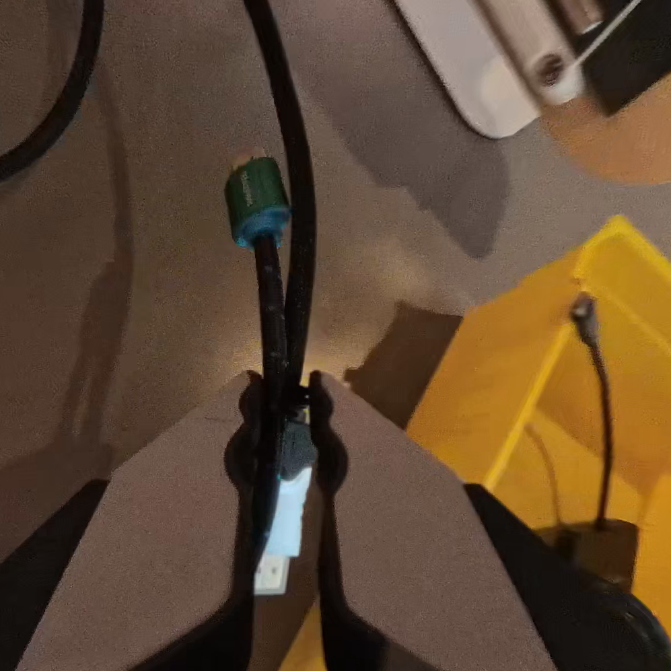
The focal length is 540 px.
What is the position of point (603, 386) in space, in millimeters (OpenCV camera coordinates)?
(133, 30, 286)

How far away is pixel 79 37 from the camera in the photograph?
27.0 cm

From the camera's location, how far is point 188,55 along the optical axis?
29.3 centimetres

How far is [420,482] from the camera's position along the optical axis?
0.094m

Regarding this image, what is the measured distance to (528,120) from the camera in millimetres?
380

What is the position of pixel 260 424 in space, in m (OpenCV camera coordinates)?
(-0.019, 0.023, 0.127)

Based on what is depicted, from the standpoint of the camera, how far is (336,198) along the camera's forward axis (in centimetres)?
31.3

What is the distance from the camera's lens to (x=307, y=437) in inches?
5.51

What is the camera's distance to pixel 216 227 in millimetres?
280

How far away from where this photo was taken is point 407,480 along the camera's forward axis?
94 mm

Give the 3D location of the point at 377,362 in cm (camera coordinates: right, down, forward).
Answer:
(2.1, 1.9, 30.4)

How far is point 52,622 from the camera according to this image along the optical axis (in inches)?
2.41
